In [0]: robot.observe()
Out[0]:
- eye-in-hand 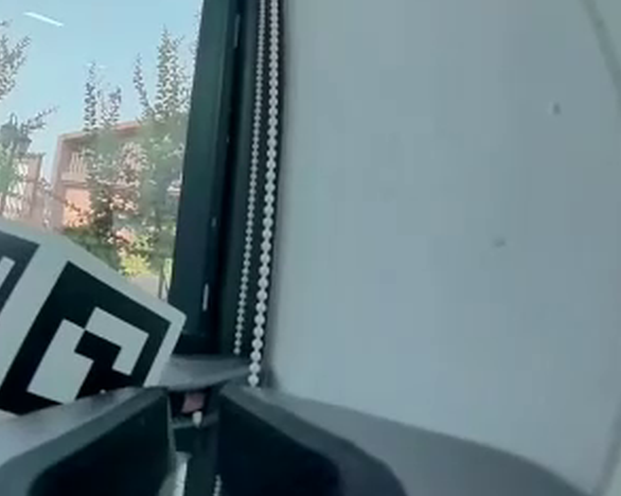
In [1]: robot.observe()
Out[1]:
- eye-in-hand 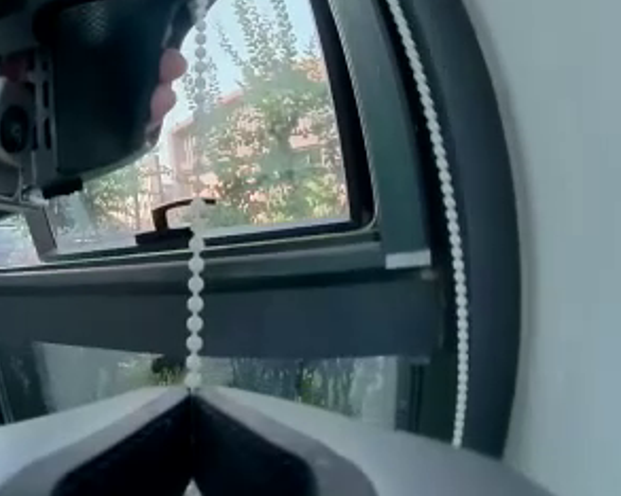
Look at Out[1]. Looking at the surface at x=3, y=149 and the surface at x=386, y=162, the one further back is the surface at x=386, y=162.
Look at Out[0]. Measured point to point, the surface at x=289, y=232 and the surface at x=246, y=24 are 0.208 metres apart.
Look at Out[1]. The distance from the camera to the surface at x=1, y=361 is 0.412 metres.
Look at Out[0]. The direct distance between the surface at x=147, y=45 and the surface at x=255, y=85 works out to 0.315 metres.
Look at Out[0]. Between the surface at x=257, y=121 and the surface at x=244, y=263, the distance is 0.119 metres.
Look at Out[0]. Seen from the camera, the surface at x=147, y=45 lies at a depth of 0.411 metres.
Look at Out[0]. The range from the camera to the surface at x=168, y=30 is 0.417 metres.
